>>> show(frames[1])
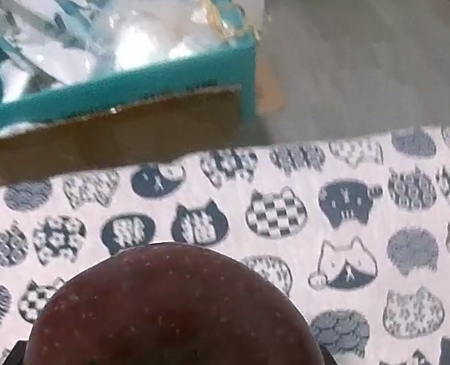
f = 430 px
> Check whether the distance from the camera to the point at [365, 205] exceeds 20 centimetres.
yes
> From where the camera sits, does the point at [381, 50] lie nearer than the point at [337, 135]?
no
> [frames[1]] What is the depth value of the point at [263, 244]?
28 centimetres
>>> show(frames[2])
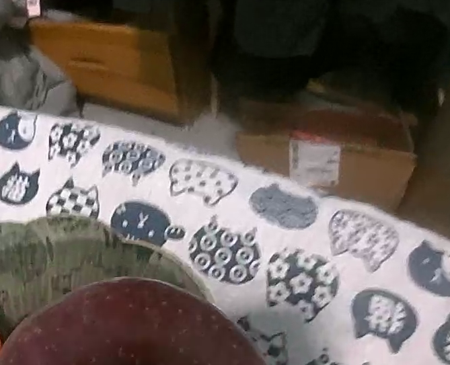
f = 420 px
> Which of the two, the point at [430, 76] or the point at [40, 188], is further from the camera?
the point at [430, 76]
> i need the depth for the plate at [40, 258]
24 centimetres
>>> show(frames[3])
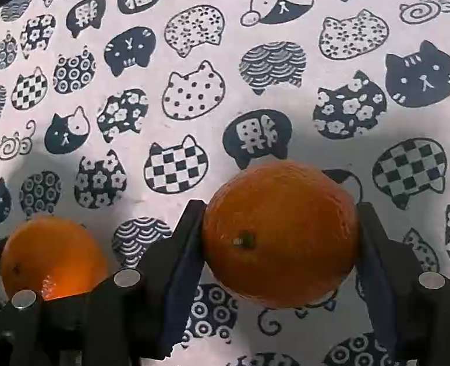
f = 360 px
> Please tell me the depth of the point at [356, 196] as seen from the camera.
17 centimetres
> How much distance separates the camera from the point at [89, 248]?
18 centimetres
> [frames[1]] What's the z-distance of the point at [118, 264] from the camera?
9 centimetres
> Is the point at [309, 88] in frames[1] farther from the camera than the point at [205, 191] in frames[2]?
yes
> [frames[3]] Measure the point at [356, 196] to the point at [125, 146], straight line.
14 centimetres
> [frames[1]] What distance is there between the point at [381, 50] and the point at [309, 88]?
31 centimetres
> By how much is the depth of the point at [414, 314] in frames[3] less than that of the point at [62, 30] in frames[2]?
66 centimetres
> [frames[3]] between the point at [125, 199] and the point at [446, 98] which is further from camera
the point at [125, 199]
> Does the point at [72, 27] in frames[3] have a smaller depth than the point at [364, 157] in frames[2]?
yes
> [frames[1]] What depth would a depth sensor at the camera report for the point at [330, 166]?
31 centimetres
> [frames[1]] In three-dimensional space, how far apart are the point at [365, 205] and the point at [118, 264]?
24 centimetres
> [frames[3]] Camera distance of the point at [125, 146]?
22 centimetres
